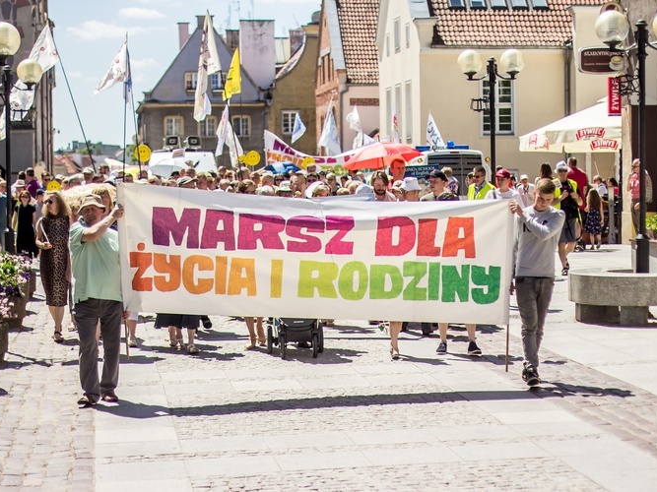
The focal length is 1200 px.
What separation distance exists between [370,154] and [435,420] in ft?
66.0

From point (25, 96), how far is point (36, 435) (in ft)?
67.0

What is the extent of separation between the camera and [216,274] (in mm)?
11097

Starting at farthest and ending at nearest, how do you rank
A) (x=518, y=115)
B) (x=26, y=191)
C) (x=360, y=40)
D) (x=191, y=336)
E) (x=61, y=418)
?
(x=360, y=40) > (x=518, y=115) > (x=26, y=191) > (x=191, y=336) > (x=61, y=418)

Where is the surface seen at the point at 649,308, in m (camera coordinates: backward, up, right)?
(-16.10, -0.84, 4.31)

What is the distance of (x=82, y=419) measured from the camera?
31.7 ft

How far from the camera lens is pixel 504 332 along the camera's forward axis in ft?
49.0

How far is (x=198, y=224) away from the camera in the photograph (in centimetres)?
1110

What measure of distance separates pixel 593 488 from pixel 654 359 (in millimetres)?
5116

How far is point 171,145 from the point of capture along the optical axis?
6990 centimetres

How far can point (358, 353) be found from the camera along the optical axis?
43.3 ft

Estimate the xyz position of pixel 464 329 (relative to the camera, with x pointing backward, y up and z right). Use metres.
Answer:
(-15.11, -1.05, 1.72)

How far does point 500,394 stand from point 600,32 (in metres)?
7.30

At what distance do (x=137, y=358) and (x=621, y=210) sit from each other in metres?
18.5

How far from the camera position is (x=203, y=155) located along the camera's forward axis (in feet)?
154

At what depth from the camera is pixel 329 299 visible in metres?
11.2

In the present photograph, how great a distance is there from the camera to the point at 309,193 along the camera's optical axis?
53.8 feet

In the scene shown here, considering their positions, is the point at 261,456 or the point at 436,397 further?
the point at 436,397

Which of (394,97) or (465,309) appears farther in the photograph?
(394,97)

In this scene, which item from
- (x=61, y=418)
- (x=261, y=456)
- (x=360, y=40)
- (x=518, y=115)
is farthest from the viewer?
(x=360, y=40)

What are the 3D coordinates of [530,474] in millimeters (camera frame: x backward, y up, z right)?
(-7650, -1463, 1290)

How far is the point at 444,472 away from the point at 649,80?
21832 mm

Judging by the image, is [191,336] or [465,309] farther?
[191,336]
